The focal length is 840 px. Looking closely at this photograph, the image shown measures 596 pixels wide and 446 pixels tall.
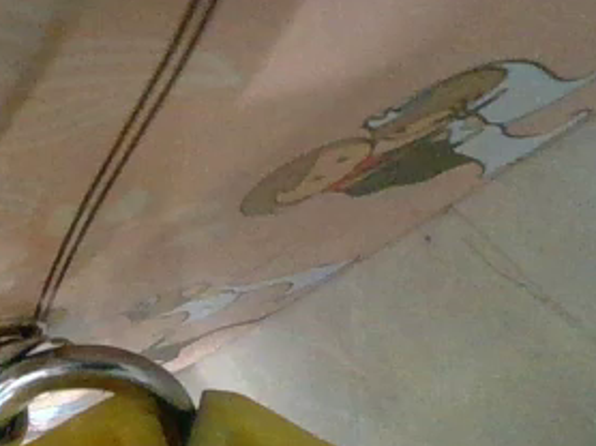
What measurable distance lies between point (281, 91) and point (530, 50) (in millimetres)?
23

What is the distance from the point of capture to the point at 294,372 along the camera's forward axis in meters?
0.13

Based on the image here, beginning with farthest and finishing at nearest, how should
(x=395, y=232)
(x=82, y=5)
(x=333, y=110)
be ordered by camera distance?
(x=395, y=232) → (x=333, y=110) → (x=82, y=5)

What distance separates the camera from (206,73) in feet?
0.20

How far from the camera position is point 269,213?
0.09 metres

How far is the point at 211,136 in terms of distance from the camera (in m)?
0.07

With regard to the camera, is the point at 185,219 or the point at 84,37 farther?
the point at 185,219

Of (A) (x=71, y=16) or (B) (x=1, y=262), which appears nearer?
(A) (x=71, y=16)

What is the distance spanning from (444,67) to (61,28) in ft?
0.12

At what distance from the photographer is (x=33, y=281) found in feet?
0.27

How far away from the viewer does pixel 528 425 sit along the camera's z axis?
0.342 ft

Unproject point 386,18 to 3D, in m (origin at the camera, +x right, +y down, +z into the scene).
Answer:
(0.006, -0.015, 0.061)

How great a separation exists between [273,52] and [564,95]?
0.124 ft

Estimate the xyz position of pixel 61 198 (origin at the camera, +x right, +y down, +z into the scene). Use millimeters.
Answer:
(-20, -2, 69)

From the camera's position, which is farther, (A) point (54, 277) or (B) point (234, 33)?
(A) point (54, 277)

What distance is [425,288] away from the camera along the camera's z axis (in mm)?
113

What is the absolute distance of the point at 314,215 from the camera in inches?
3.77

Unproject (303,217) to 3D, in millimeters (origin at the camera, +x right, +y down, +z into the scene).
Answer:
(0, -1, 95)

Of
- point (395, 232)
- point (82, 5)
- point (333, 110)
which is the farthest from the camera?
point (395, 232)

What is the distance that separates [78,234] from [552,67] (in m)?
0.05

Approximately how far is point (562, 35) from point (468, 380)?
0.164 ft

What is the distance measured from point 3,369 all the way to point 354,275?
5.0 centimetres

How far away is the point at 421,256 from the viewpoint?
4.44 inches
